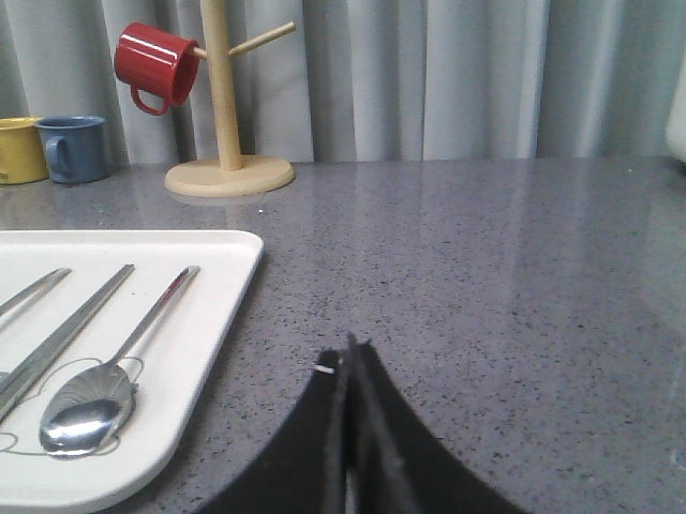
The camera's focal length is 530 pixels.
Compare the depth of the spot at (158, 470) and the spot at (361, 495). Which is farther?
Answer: spot at (158, 470)
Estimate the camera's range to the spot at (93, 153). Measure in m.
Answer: 0.636
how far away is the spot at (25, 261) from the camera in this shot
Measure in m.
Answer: 0.415
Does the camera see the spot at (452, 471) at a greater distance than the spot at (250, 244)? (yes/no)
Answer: no
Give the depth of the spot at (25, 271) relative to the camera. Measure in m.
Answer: 0.398
